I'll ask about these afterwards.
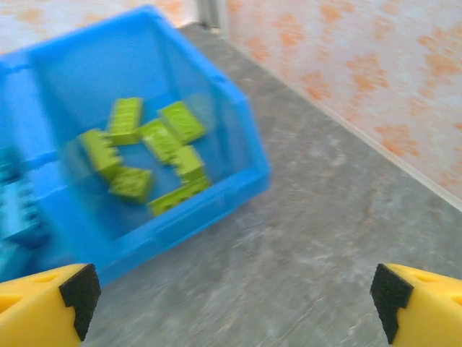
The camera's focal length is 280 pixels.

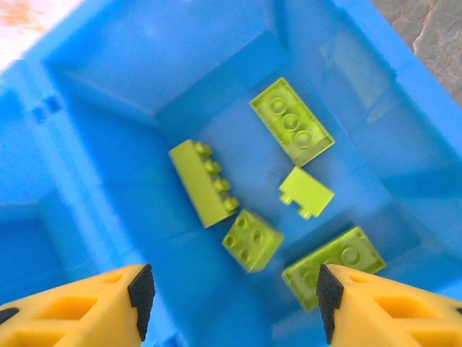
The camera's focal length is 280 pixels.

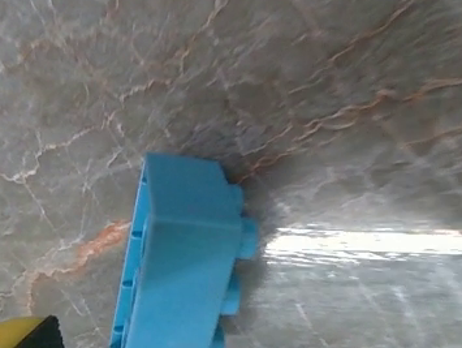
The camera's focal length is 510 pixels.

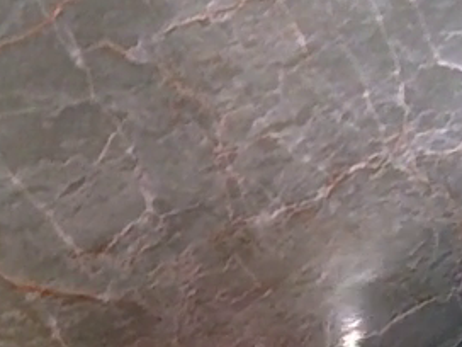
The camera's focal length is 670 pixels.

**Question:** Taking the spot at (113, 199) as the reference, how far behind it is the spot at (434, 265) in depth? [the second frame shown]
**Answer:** 1.4 inches

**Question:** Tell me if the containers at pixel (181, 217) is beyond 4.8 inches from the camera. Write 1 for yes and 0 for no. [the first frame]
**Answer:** 1

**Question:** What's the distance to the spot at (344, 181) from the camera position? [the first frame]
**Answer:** 11.8 inches

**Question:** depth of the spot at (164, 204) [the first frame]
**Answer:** 11.0 inches

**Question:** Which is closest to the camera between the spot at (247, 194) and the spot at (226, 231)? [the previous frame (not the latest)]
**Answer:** the spot at (226, 231)

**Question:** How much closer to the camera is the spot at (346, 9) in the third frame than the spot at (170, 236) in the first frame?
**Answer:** 4.9 inches

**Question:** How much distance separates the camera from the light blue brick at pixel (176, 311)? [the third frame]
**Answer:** 4.5 inches

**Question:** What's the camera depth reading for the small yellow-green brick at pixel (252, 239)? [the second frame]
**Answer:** 8.1 inches

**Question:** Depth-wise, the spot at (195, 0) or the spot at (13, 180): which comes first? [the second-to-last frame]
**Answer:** the spot at (195, 0)

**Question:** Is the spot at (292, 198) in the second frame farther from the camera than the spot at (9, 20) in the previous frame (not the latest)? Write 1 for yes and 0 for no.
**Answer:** 1

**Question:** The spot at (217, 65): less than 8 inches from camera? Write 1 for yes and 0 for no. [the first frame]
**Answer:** 0

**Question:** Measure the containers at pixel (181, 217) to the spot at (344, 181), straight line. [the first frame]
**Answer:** 7.0 inches

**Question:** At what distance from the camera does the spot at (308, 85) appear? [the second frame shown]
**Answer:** 8.7 inches

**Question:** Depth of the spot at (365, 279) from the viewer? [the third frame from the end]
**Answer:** 3.1 inches

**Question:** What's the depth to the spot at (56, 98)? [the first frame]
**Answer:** 12.1 inches

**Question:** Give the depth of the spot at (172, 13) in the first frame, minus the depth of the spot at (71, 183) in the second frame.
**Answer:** 15.0 inches

